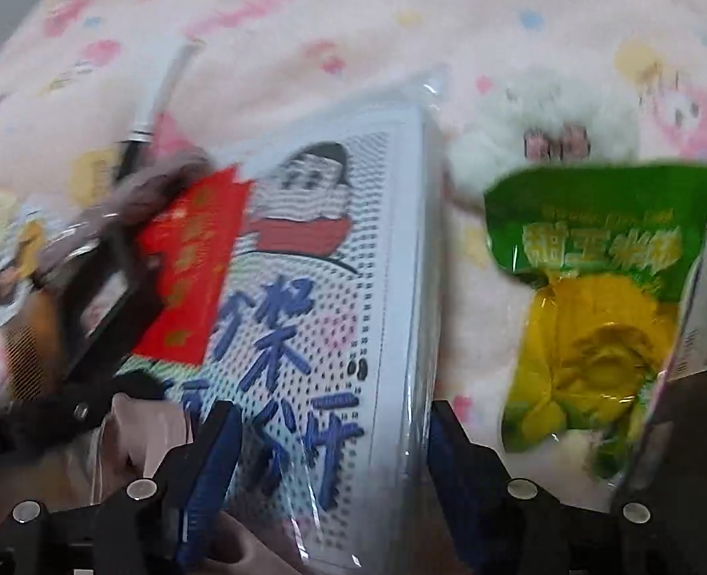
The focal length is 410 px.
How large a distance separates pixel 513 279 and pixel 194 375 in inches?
5.51

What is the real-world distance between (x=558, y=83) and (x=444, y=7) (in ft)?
0.40

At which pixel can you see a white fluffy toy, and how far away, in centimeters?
(550, 125), 15.9 centimeters

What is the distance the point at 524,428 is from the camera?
14.1 cm

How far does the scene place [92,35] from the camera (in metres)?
0.31

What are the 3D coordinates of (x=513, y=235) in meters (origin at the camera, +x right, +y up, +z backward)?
(0.070, 0.023, -0.170)

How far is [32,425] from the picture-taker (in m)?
0.11

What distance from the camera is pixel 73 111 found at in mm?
249

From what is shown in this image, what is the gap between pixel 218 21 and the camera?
0.26 meters

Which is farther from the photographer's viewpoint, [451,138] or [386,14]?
[386,14]

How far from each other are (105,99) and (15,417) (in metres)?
0.24

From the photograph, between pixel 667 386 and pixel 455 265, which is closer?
pixel 667 386

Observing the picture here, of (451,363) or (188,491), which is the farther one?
(451,363)

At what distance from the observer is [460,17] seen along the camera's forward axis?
22.6 centimetres

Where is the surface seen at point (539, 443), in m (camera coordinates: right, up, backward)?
(0.073, -0.059, -0.140)

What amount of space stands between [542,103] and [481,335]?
0.11 meters

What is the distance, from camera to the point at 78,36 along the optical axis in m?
0.31

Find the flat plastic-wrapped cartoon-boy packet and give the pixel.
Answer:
(335,272)

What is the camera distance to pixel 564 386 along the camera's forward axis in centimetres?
13.8
